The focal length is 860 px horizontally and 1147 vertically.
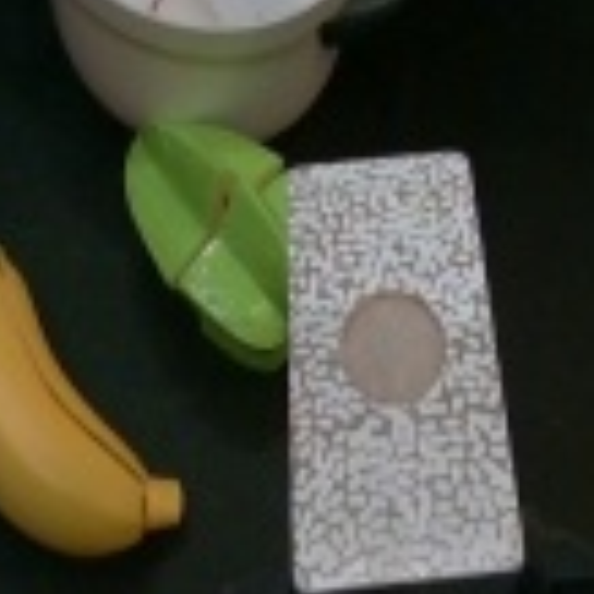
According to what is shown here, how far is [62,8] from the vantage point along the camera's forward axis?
29.5cm

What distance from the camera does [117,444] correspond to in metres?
0.249

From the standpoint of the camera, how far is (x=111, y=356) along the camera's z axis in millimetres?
283

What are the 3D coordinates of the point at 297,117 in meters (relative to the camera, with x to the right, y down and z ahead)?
(0.001, -0.048, 0.317)

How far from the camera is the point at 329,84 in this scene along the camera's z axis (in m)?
0.343

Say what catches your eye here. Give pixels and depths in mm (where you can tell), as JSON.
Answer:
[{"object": "speckled white block", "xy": [400, 362]}, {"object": "banana", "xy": [35, 405], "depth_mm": 242}]

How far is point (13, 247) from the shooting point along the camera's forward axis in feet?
0.970

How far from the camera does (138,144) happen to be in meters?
0.290

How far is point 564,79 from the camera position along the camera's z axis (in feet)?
1.186

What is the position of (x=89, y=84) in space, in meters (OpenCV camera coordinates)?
(-0.070, -0.053, 0.310)

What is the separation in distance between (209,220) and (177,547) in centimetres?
7.5

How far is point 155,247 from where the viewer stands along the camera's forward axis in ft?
0.885

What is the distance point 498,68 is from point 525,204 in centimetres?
5.2
